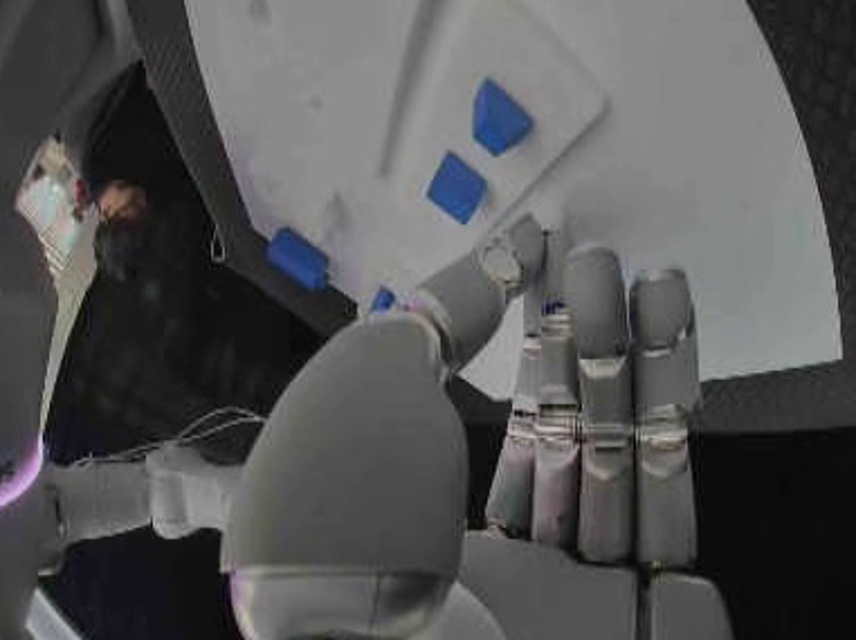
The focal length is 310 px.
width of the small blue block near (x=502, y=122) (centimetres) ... 1.9
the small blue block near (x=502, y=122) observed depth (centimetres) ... 9.3
